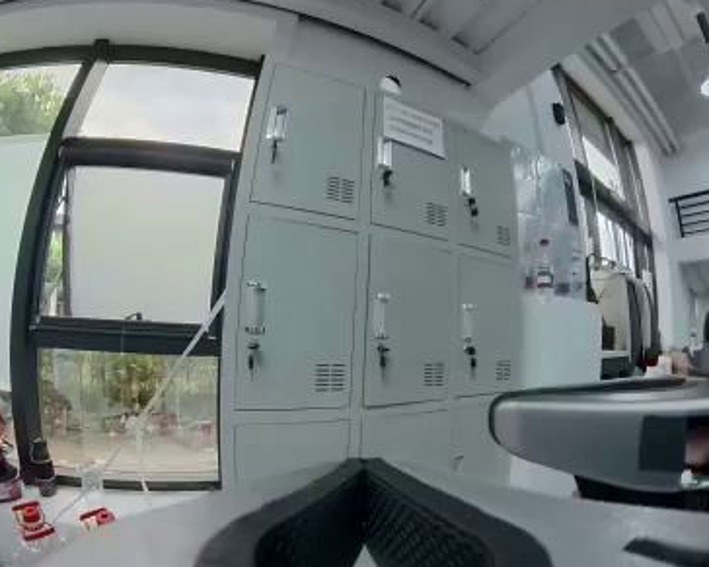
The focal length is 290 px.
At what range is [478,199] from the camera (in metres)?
0.90

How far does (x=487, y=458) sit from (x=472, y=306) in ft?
1.64

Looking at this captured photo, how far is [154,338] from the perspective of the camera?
3.549ft

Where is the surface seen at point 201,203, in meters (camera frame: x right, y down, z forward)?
(-0.731, -0.396, 1.319)

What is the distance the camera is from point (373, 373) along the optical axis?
67.6 cm

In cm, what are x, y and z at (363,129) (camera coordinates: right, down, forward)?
(2.3, -41.9, 76.2)

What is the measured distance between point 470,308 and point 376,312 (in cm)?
31.2

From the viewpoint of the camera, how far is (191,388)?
123.1 cm

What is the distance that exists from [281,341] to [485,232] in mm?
705

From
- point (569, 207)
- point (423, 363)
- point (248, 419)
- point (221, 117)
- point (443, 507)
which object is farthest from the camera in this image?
point (221, 117)

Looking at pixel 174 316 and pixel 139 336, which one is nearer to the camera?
pixel 139 336

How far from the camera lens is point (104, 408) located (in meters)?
1.05

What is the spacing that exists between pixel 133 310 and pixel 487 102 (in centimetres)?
238.7

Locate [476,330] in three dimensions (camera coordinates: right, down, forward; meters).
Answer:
(0.361, 0.134, 0.824)

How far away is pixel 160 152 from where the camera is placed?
1.18 meters

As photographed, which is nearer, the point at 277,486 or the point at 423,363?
the point at 277,486

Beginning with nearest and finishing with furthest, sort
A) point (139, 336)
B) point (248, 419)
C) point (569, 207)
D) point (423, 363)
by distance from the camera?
point (248, 419), point (423, 363), point (139, 336), point (569, 207)

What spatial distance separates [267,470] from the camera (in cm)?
55.0

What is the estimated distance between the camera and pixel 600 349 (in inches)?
41.42

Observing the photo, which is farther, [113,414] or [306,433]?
[113,414]

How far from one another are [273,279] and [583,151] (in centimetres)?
398.6

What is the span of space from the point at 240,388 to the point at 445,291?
0.57 meters

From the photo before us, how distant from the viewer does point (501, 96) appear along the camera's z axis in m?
1.67
